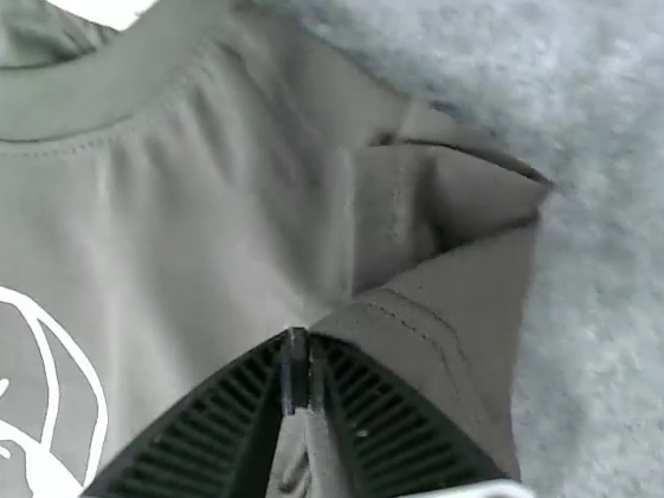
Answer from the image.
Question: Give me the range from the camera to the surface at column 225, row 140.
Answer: roughly 0.158m

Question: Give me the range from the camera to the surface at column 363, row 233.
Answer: roughly 0.143m

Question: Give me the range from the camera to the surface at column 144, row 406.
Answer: roughly 0.169m

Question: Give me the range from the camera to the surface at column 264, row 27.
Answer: roughly 0.156m

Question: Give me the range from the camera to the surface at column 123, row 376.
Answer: roughly 0.172m

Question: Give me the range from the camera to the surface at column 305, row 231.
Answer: roughly 0.154m

